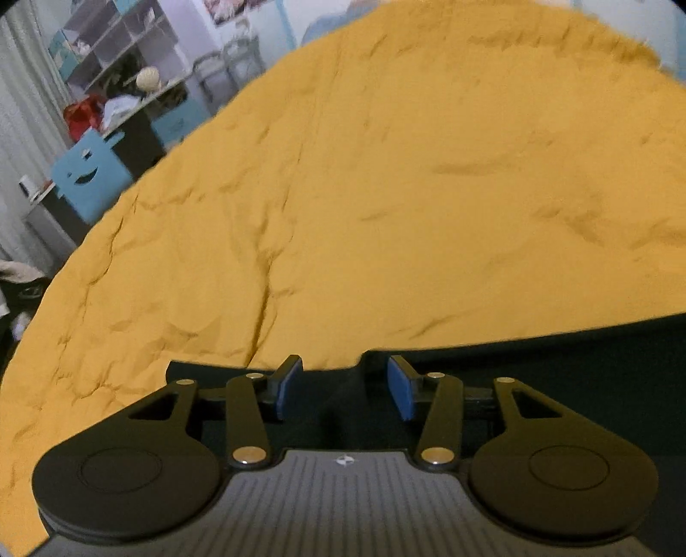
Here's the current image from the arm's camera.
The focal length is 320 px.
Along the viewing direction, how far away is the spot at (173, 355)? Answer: 29.4 centimeters.
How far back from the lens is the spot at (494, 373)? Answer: 17.5 centimeters.
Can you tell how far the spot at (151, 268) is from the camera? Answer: 39.8 centimeters.
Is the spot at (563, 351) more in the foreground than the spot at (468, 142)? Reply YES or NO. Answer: YES.
